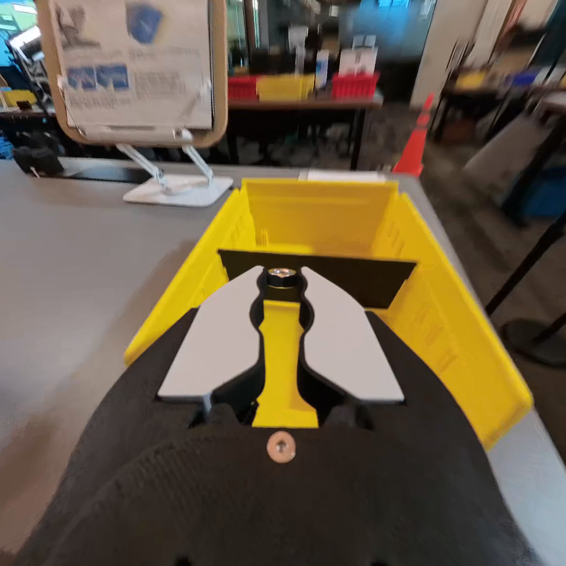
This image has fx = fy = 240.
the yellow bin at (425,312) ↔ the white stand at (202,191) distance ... 53.9 centimeters
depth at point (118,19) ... 38.2 centimeters
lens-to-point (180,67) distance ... 38.4 centimeters
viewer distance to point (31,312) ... 30.0 centimeters
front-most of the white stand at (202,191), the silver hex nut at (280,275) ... The silver hex nut
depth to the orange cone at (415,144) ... 248.4 centimeters
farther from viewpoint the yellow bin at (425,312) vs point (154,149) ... Point (154,149)
